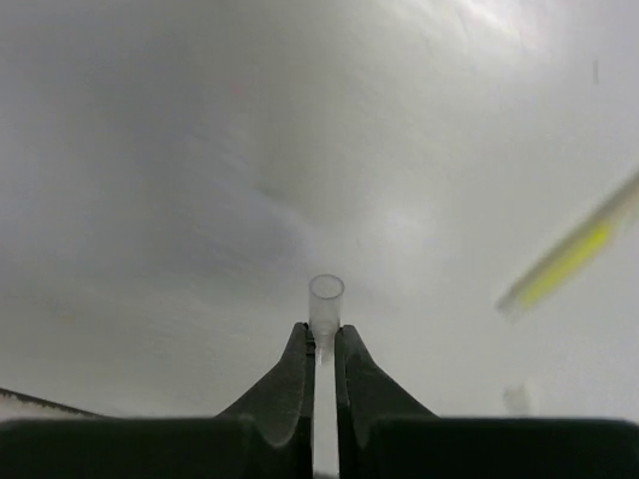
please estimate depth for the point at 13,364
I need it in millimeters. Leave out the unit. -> 207
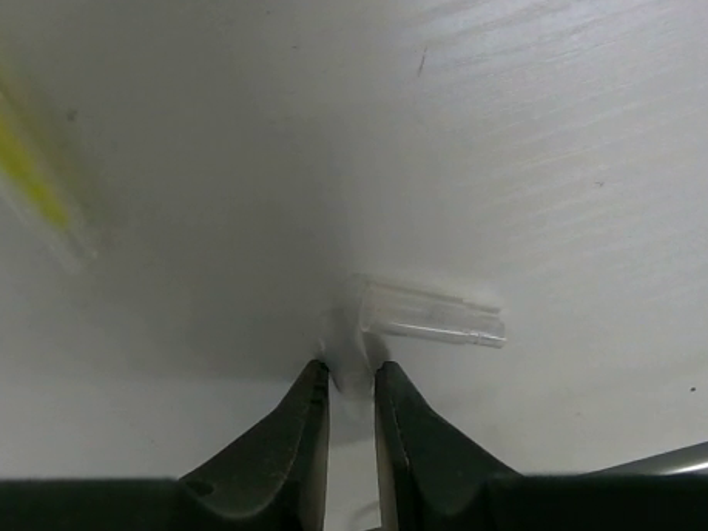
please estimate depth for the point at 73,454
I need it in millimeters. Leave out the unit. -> 160
